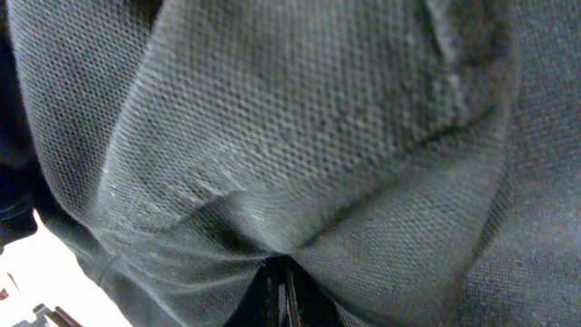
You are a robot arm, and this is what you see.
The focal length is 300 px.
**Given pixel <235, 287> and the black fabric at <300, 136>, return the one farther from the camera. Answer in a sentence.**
Out of pixel <235, 287> and the black fabric at <300, 136>, the one further from the camera is pixel <235, 287>.

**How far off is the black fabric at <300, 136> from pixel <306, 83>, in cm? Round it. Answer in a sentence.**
Measured point to point, pixel <306, 83> and the black fabric at <300, 136> are 1 centimetre apart.

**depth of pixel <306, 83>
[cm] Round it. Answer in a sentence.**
The camera sees pixel <306, 83> at a depth of 5 centimetres.

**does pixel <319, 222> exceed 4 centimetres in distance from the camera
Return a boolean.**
true

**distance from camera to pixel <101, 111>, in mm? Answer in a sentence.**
Pixel <101, 111> appears at a camera distance of 63 millimetres.

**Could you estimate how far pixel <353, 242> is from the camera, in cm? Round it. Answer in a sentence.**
The camera sees pixel <353, 242> at a depth of 7 centimetres.

